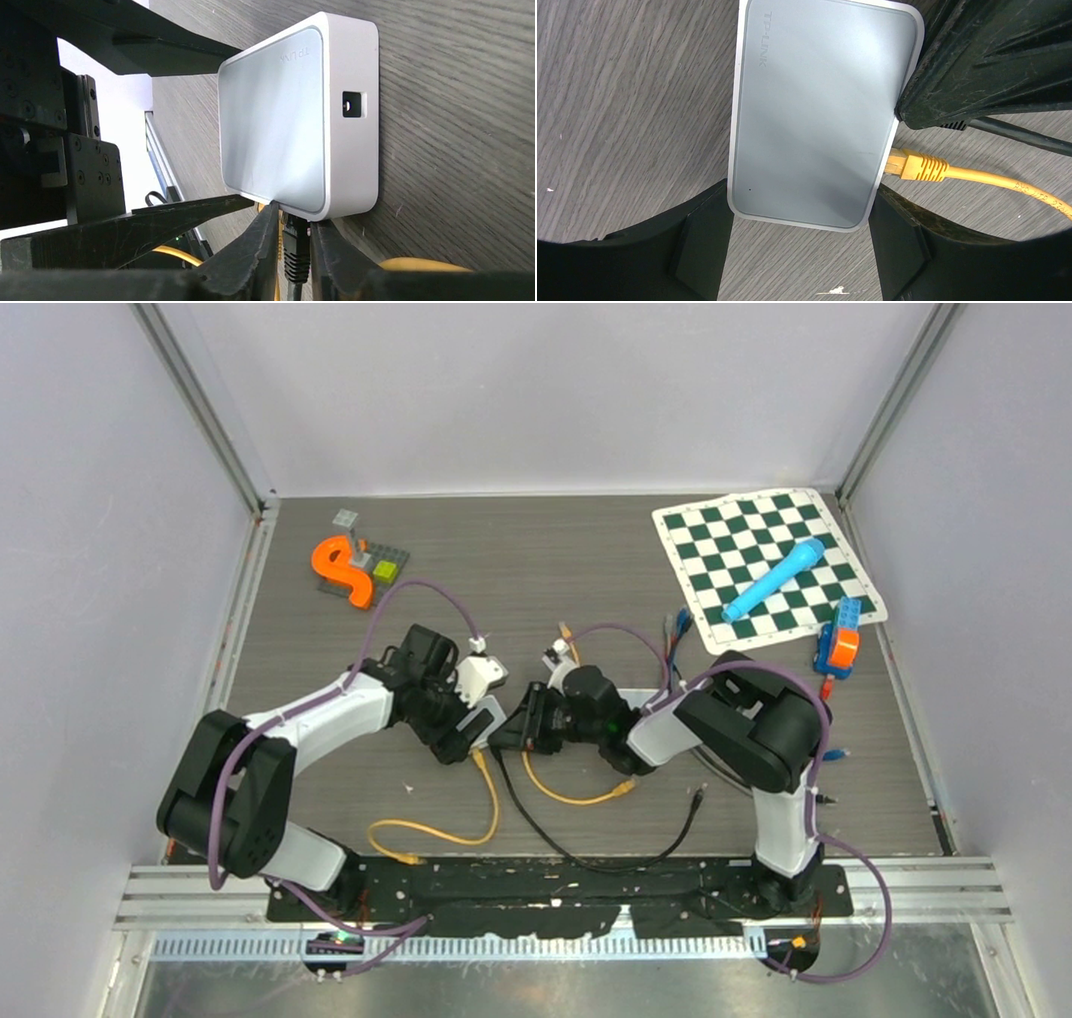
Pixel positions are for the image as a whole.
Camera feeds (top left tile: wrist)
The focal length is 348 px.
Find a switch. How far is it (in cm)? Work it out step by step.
Position in the image: (281, 125)
Endpoints: (298, 23), (299, 216)
Size in the image = sqrt((299 - 298)^2 + (216 - 23)^2) = 193 px
Actual size: about 6.8 cm
Distance = focal length * actual size / size in the image = 348 * 6.8 / 193 = 12.3 cm
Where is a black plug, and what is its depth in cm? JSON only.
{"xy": [295, 251], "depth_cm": 14.2}
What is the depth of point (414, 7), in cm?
10.5
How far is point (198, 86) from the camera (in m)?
0.31
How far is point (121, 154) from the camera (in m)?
0.64
